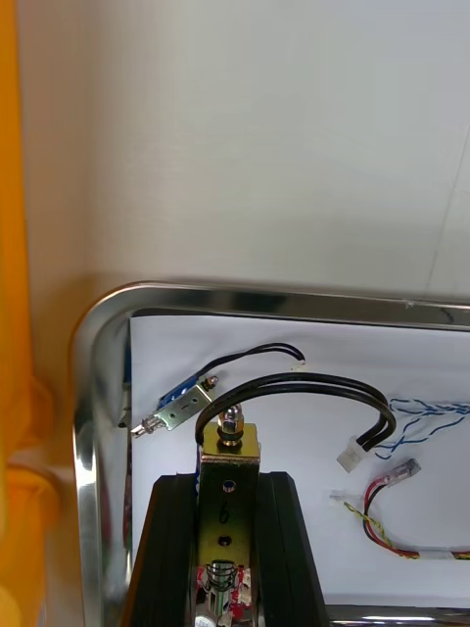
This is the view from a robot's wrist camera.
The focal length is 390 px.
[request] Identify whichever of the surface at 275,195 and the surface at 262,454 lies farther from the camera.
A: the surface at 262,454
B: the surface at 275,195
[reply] A
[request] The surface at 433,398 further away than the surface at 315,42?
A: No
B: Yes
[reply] B
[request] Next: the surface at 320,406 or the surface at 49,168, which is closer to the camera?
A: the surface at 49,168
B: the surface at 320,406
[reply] A
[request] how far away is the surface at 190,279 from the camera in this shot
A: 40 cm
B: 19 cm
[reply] B
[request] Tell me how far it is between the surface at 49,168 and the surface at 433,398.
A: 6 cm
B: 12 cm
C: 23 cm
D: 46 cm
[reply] C
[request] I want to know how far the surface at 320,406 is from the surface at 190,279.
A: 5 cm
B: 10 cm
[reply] B
